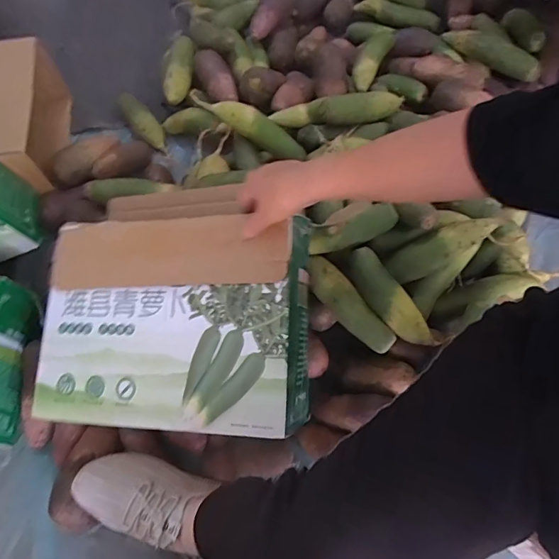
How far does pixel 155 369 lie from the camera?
53.2 centimetres

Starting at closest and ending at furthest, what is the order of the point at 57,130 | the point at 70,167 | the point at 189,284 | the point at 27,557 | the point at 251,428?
the point at 251,428, the point at 189,284, the point at 27,557, the point at 70,167, the point at 57,130

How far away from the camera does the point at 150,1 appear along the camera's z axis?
1.268 metres

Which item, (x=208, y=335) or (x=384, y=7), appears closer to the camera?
(x=208, y=335)

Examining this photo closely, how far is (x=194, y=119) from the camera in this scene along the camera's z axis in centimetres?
100.4

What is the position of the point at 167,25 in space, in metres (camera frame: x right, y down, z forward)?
(-0.345, -0.778, 1.302)

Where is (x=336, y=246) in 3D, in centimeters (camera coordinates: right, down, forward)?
(9.7, -5.6, 72.1)

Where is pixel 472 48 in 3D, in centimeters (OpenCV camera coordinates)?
(46.0, -55.1, 101.2)

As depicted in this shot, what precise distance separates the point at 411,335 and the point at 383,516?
389 mm

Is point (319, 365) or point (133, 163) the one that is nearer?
point (319, 365)

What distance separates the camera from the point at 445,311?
742 mm

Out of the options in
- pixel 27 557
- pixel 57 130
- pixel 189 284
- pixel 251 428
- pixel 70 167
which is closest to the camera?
pixel 251 428

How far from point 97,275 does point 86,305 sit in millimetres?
43

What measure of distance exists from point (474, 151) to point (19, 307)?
0.755 metres

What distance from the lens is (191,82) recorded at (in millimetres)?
967

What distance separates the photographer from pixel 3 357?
2.319ft

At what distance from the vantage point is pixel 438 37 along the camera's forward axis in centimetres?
105.4

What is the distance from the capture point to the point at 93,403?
0.546 metres

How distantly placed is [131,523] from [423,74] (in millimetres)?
972

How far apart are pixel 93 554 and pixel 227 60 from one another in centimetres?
103.5

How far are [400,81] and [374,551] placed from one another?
36.21 inches

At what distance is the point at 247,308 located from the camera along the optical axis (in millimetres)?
516

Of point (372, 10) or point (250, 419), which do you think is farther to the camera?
point (372, 10)
